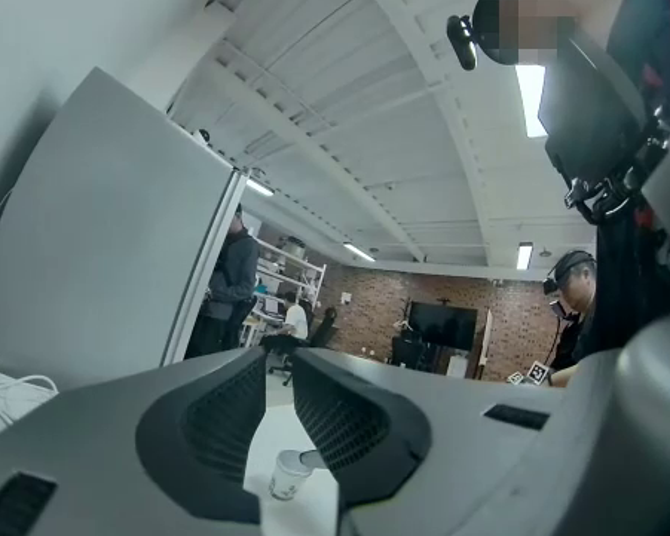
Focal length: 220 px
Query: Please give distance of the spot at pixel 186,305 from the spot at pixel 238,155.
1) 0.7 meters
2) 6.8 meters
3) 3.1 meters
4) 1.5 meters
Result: 3) 3.1 meters
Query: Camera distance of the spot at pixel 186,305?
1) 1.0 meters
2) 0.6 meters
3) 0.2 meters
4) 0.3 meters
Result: 2) 0.6 meters
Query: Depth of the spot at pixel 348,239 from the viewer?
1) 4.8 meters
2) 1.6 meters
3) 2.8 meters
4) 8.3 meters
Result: 1) 4.8 meters
